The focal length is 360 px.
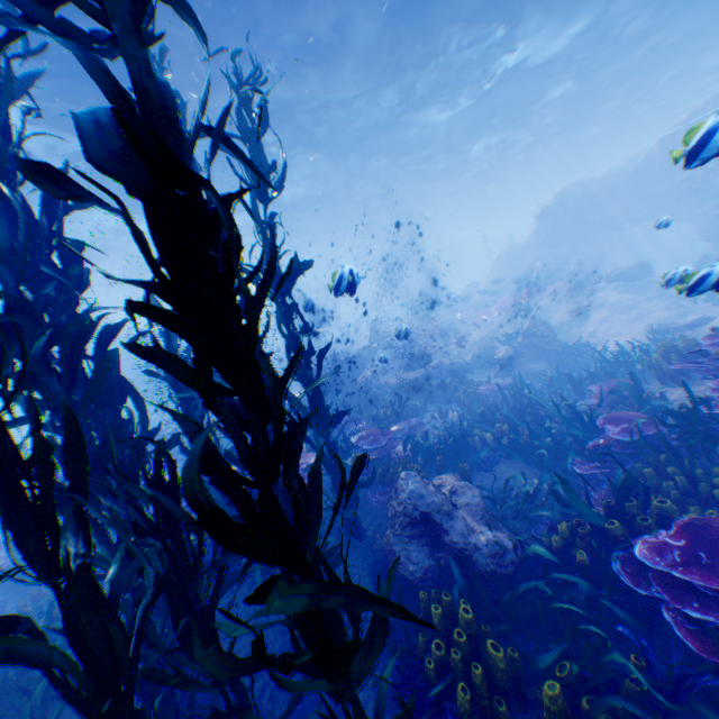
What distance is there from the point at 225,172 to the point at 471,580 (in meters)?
19.9

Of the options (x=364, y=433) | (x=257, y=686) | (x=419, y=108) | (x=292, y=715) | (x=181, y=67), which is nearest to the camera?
(x=292, y=715)

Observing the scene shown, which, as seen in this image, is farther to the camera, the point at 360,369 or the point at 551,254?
the point at 551,254

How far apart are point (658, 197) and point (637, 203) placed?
118 centimetres

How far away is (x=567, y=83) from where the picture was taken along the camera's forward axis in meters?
18.8

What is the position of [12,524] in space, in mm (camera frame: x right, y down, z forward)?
(-1728, 820, 1792)

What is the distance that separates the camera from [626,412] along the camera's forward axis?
6.31 metres

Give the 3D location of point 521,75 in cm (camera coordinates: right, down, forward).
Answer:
(759, -1327, 1681)

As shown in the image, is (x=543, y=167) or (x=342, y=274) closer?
(x=342, y=274)

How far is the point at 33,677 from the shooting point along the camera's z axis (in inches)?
156

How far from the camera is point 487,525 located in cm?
525

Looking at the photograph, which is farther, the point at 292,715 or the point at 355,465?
the point at 292,715

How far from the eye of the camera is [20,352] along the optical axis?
2.69m

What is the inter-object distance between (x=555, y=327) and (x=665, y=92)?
20.2 meters

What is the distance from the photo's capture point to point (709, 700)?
3082 millimetres

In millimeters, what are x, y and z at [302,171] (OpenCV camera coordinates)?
(-3208, -10641, 20328)

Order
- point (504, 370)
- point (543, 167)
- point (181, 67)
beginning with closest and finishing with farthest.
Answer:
point (181, 67) → point (504, 370) → point (543, 167)

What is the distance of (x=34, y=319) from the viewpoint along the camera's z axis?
9.11 feet

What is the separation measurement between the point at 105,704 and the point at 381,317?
2849cm

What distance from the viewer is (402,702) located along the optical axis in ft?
6.33

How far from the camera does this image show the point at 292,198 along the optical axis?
2386 centimetres

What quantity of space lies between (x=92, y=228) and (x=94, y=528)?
75.7ft

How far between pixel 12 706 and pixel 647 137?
1920 inches
